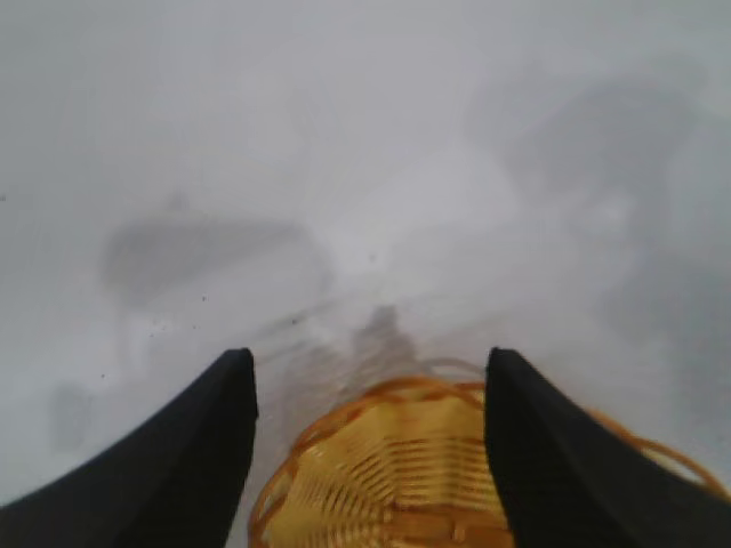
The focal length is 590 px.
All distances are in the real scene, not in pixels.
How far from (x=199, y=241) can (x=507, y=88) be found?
0.15m

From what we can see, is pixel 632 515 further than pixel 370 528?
No

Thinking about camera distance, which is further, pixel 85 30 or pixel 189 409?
pixel 85 30

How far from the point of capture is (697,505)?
2.74 inches

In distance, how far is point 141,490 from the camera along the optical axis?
72mm

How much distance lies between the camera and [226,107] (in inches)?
9.70

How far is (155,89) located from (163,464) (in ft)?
0.66

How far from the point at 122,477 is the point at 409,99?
210 millimetres

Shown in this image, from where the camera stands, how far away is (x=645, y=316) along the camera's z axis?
0.836 ft

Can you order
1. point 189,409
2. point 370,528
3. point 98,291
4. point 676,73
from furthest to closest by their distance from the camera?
1. point 676,73
2. point 98,291
3. point 370,528
4. point 189,409

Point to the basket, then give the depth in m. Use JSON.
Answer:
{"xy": [394, 474], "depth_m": 0.203}

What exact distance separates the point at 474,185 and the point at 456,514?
0.428ft

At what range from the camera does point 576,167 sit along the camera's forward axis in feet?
0.85

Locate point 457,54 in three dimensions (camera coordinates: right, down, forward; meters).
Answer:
(0.037, -0.090, 0.260)

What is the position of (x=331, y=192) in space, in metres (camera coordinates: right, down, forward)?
(-0.017, -0.028, 0.248)

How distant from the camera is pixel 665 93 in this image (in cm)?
26.7

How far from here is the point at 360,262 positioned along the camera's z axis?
0.25 metres

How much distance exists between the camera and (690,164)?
26.4 cm
